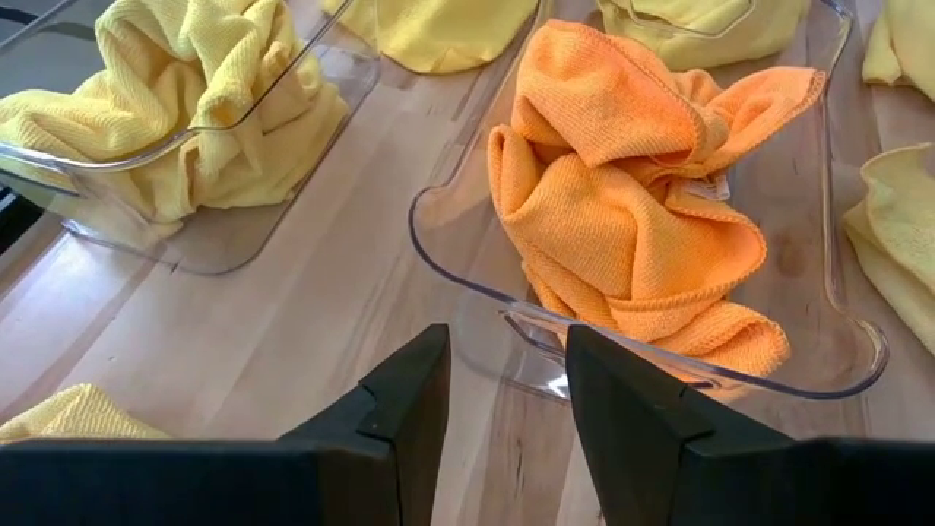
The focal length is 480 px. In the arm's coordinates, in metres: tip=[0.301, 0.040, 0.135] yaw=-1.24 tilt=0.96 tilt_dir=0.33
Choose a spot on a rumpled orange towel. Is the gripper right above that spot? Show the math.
Rumpled orange towel: at (628, 205)
Spot straight below the gripper: (495, 479)
Error right in the image ≈ 0.069 m
Error up in the image ≈ 0.114 m
Image right, in the arm's axes = (cos(yaw), sin(yaw)) = (cos(-1.24), sin(-1.24)) = (0.325, -0.946)
Image up, in the arm's axes = (-sin(yaw), cos(yaw)) = (0.946, 0.325)
Move = error right × image right + error up × image up = 0.069 × (0.325, -0.946) + 0.114 × (0.946, 0.325) = (0.130, -0.028) m
Target = tip + move = (0.301, 0.040) + (0.130, -0.028) = (0.431, 0.012) m
Length of the move = √(0.130² + (-0.028)²) = 0.133 m
Lined up (within 0.02 m)? 0.133 ≥ 0.02, so no
